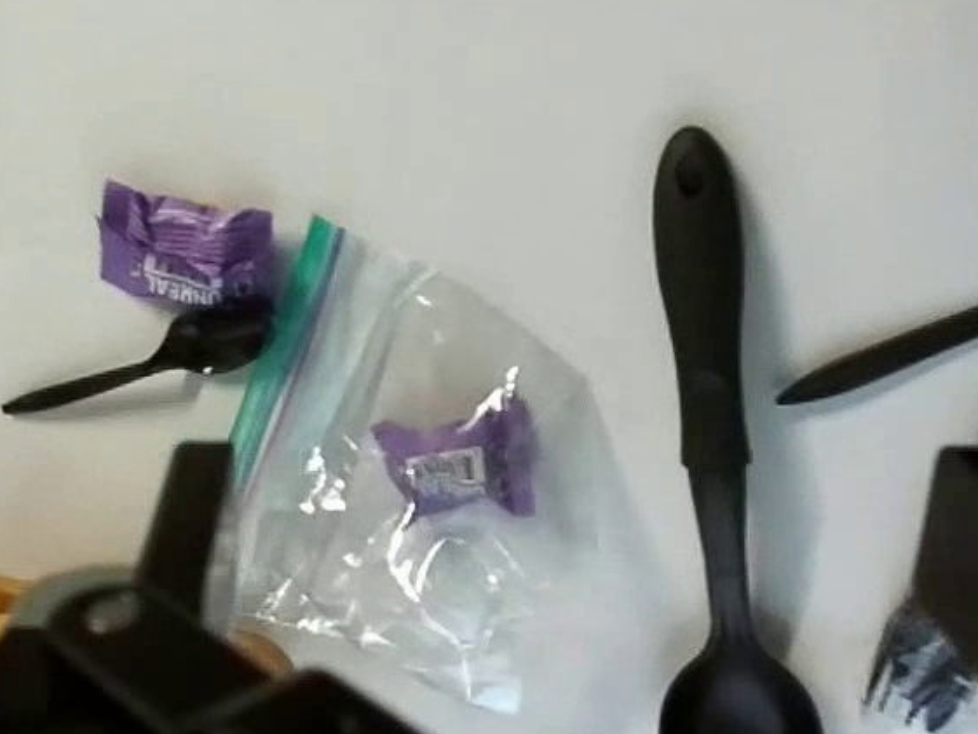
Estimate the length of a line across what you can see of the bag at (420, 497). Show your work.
True span: about 19.1 cm
Opposite edges: (252, 410), (671, 627)
Span in pixels = sqrt((671 - 252)^2 + (627 - 410)^2) = 472 px
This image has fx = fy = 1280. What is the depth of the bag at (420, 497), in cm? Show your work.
Distance from the camera = focal length * true span / span in pixels = 1280 * 19.1 / 472 = 51.8 cm
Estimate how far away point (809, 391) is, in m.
0.459
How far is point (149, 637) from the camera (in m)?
0.112
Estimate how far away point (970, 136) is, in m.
0.417
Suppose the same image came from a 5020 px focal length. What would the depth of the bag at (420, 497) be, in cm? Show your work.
Distance from the camera = focal length * true span / span in pixels = 5020 * 19.1 / 472 = 203.1 cm
